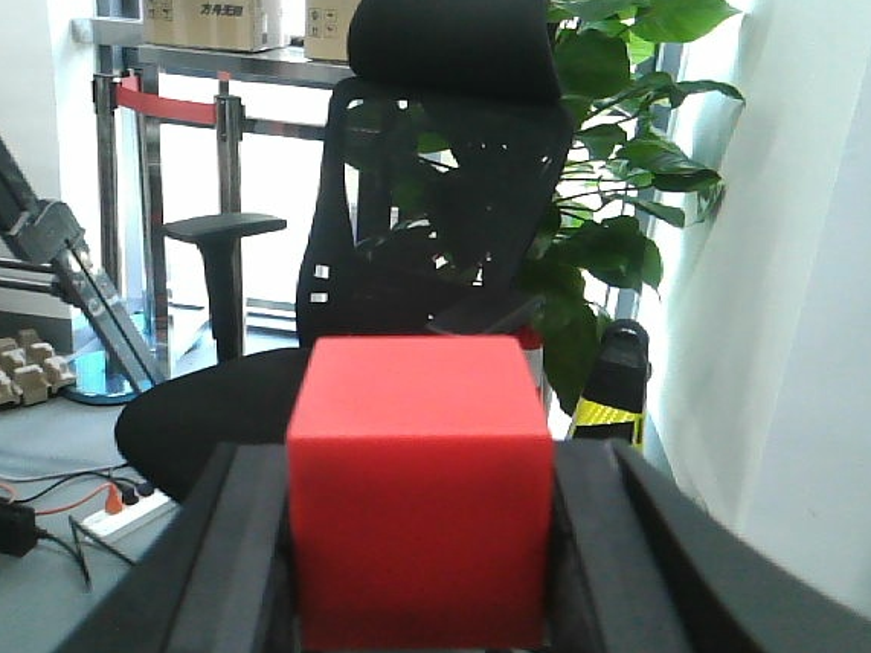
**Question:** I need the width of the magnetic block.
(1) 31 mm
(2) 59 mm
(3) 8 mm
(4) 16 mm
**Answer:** 1

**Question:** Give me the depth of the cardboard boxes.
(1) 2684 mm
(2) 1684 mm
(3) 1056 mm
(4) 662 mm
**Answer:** 2

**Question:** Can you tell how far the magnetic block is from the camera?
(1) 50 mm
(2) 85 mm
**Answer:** 2

